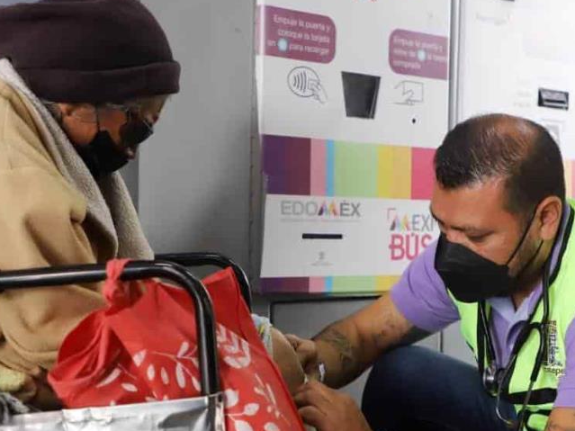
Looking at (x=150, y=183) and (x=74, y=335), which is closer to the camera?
(x=74, y=335)

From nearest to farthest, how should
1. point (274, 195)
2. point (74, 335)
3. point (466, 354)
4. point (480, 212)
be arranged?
point (74, 335), point (480, 212), point (274, 195), point (466, 354)

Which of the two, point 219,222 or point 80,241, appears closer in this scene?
point 80,241

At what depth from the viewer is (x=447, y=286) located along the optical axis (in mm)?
1522

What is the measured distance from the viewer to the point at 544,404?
4.89 feet

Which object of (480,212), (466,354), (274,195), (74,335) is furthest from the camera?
(466,354)

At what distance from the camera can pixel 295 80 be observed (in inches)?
79.7

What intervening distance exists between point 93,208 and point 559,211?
716mm

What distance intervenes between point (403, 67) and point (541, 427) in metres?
1.00

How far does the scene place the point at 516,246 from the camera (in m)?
1.42

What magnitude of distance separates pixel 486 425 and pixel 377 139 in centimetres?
79

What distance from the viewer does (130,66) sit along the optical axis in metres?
1.38

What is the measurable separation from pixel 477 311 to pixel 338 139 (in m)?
0.64

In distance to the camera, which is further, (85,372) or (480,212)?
(480,212)

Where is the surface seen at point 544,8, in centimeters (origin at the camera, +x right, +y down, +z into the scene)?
(69, -56, 251)

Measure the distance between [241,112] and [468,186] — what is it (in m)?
0.75

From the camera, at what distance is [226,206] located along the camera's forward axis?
2061 mm

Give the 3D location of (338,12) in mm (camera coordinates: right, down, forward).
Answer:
(115, -456, 2101)

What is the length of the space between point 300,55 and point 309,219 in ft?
1.18

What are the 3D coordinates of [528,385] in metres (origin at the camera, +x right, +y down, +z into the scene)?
(0.39, 0.28, 1.50)

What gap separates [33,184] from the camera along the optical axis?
3.58 feet

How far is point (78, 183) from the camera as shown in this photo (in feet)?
4.38

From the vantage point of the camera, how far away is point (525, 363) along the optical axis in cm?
151
